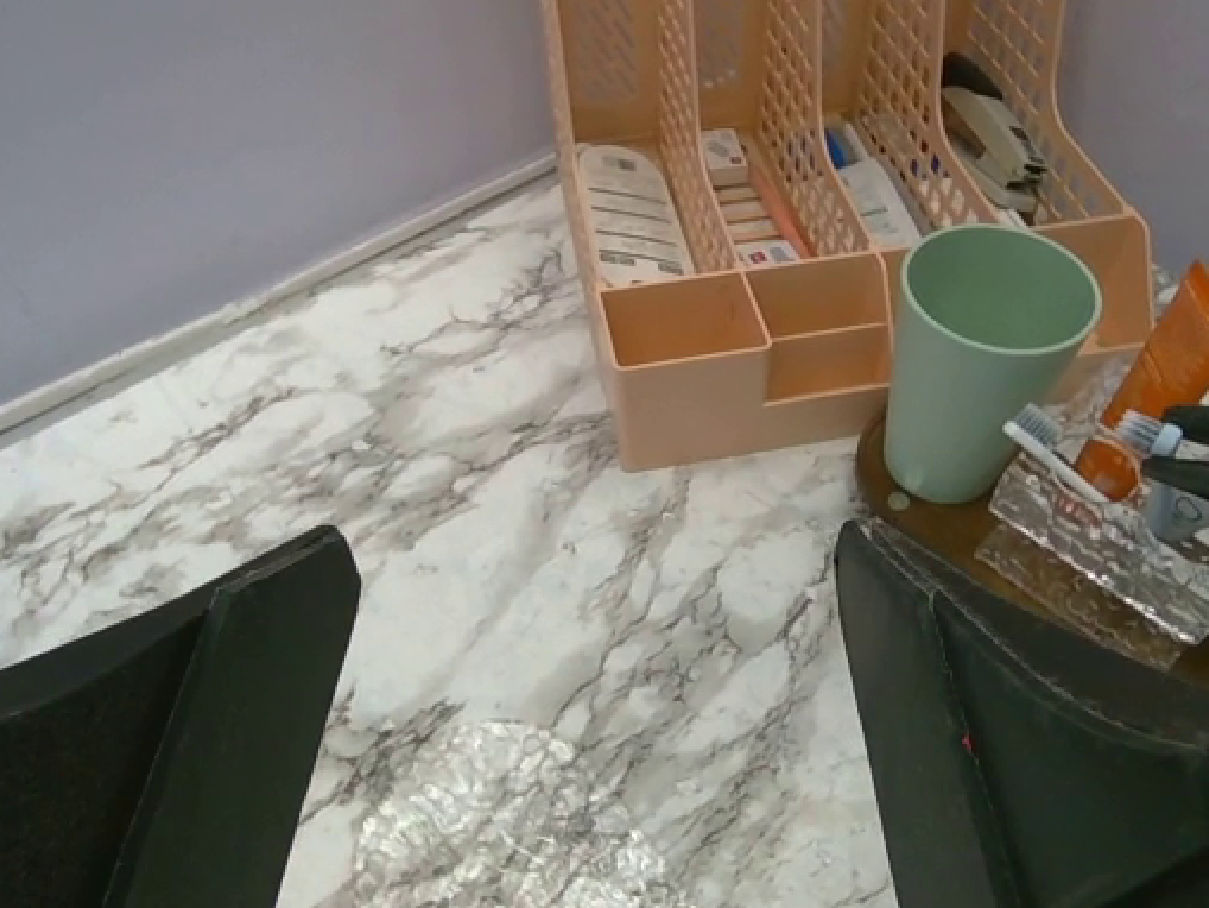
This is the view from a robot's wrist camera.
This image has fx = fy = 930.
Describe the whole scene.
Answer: A marble-patterned surface sits against pale purple-grey walls, with a peach organizer holding small items in the corner. A green cup, toothbrushes and an orange tube are on the right. Two dark gripper fingers reach in from the sides, and a clear, crinkled item lies near the bottom.
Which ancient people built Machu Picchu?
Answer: The Inca built Machu Picchu.
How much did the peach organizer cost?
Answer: The photo can't show its price.
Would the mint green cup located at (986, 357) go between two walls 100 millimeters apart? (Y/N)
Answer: Y
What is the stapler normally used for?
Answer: It is used to fasten sheets of paper together with staples.
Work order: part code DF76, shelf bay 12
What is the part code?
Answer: DF76
